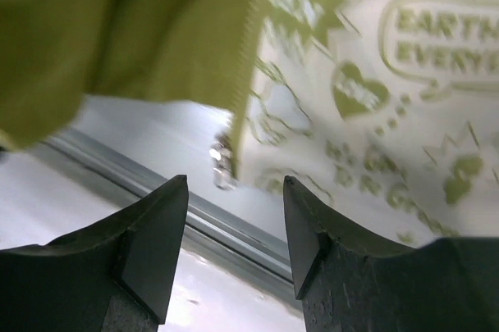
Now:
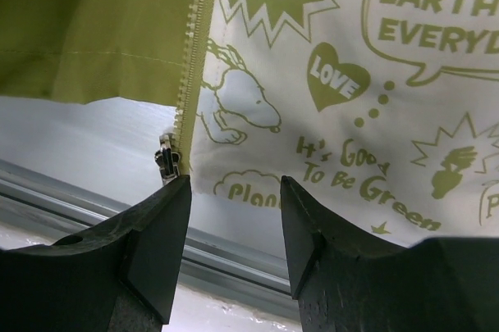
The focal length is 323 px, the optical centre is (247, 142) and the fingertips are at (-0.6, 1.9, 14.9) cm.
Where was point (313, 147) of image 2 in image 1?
[339, 151]
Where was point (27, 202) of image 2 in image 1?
[119, 184]
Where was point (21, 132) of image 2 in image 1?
[123, 126]
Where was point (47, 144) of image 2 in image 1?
[139, 136]
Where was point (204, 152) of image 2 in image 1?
[251, 150]
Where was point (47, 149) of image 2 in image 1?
[138, 140]
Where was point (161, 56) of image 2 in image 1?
[221, 71]
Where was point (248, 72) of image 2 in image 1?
[286, 85]
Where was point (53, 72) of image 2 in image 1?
[147, 81]
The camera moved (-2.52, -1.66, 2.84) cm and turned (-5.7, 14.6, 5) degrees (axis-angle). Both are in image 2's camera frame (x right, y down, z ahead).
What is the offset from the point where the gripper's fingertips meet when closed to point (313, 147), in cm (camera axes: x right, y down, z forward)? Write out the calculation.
Match in image 1: (339, 151)
Lens distortion: small
Without the rotation = (339, 151) rotated by (5.7, -14.6, -5) degrees = (254, 115)
Disparity in x = 254 - 313 = -59 px
Pixels from centre = 254 - 247 = 7 px
Depth = (focal length × move right - pixels from centre × move ahead) / disparity = (323 × (-2.52) - 7 × 2.84) / (-59) = (-813.96 - 19.88) / (-59) = -833.84 / (-59) = 14.1 cm
Right of the camera = (x - centre x) × depth / focal length = (313 - 247) × 14.1 / 323 = 2.9 cm
Down from the camera = (y - centre y) × depth / focal length = (147 - 142) × 14.1 / 323 = 0.2 cm
Offset = (right, down, depth) - fingertips = (2.9, 0.2, 14.1) - (-0.6, 1.9, 14.9) = (3.5, -1.7, -0.8) cm
Between the fingers? maybe
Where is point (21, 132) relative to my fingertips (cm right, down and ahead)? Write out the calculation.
Match in image 1: (123, 126)
Lens distortion: small
Without the rotation = (123, 126) rotated by (5.7, -14.6, -5) degrees = (11, 105)
Disparity in y = 105 - 132 = -27 px
Pixels from centre = 105 - 142 = -37 px
Depth = (focal length × move down - pixels from centre × move ahead) / disparity = (323 × (-1.66) - (-37) × 2.84) / (-27) = (-536.18 - (-105.08)) / (-27) = -431.1 / (-27) = 16.0 cm
Right of the camera = (x - centre x) × depth / focal length = (21 - 247) × 16.0 / 323 = -11.2 cm
Down from the camera = (y - centre y) × depth / focal length = (132 - 142) × 16.0 / 323 = -0.5 cm
Offset = (right, down, depth) - fingertips = (-11.2, -0.5, 16.0) - (-0.6, 1.9, 14.9) = (-10.6, -2.4, 1.1) cm
Between the fingers? no
